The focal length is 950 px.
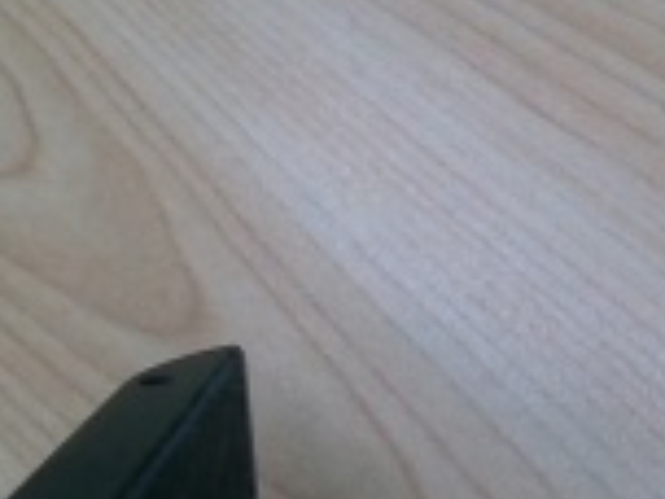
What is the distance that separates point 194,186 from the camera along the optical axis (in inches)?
5.38

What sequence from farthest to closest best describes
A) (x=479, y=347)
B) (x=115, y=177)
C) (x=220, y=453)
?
(x=115, y=177)
(x=479, y=347)
(x=220, y=453)

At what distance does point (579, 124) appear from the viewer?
0.135m

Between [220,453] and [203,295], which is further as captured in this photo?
[203,295]

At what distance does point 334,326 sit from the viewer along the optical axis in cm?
12.2

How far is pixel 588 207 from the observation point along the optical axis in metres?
0.127

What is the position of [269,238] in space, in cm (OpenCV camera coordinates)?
(-0.8, -0.1, 13.0)

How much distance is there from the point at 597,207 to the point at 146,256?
60 millimetres

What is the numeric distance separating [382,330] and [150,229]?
35mm

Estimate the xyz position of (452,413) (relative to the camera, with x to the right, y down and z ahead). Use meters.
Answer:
(0.015, 0.020, 0.113)

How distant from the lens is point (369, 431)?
11.3 centimetres

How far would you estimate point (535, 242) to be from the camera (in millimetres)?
124

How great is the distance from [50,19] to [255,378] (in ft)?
0.234

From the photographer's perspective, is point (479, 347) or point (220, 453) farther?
point (479, 347)

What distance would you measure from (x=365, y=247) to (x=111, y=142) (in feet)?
0.133

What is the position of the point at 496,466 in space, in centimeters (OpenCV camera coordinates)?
(1.9, 2.5, 10.9)

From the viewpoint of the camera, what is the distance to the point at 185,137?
0.464 ft

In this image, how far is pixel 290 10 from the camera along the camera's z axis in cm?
15.3

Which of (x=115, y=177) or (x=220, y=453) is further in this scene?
(x=115, y=177)

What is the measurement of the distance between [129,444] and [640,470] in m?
0.061

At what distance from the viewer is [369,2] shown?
0.153 metres

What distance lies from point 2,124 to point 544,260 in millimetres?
79

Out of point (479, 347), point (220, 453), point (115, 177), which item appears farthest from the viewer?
point (115, 177)
